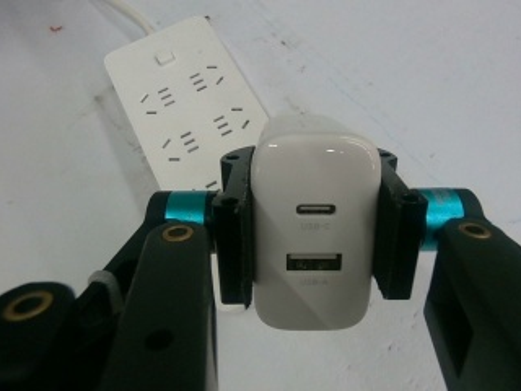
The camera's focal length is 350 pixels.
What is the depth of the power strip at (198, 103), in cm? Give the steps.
True size ≈ 8.3 cm
Endpoints: (135, 133), (245, 82)
Size in the image = sqrt((245 - 135)^2 + (133 - 82)^2) = 121 px
Distance from the camera = focal length * true size / size in the image = 350 * 8.3 / 121 = 24.0 cm
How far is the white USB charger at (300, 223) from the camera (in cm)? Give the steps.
True size ≈ 3.3 cm
Endpoints: (254, 223), (375, 223)
Size in the image = 375 - 254 = 121 px
Distance from the camera = focal length * true size / size in the image = 350 * 3.3 / 121 = 9.5 cm
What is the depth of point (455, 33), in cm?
29.2
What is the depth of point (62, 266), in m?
0.241
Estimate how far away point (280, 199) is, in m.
0.095
